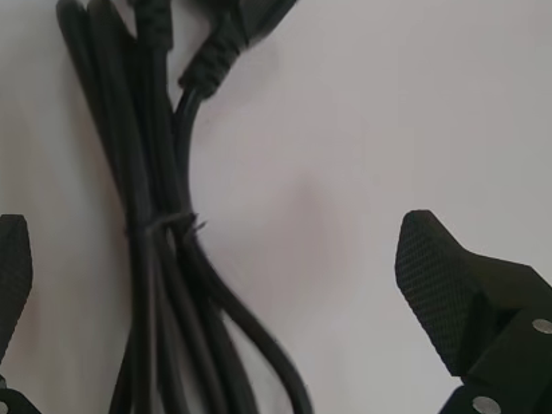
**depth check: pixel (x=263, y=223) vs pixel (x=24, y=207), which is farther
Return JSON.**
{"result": "pixel (x=263, y=223)"}

